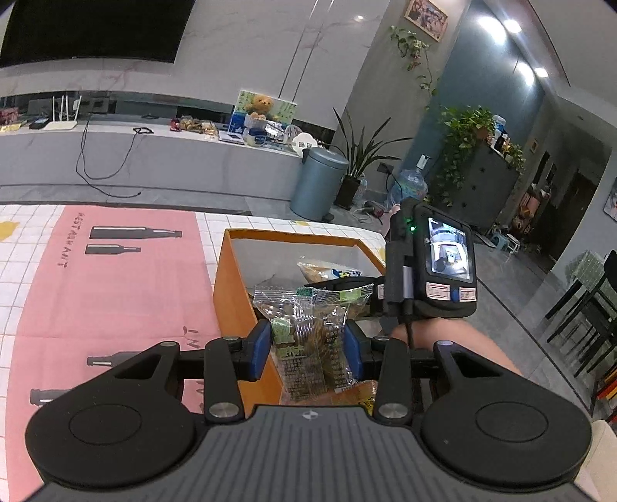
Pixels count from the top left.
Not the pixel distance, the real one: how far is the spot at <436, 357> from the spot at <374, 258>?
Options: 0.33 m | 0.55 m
0.33 m
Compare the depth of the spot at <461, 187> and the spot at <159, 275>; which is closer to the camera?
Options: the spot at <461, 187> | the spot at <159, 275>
the spot at <159, 275>
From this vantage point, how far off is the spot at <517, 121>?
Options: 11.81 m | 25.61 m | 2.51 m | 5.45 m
2.51 m
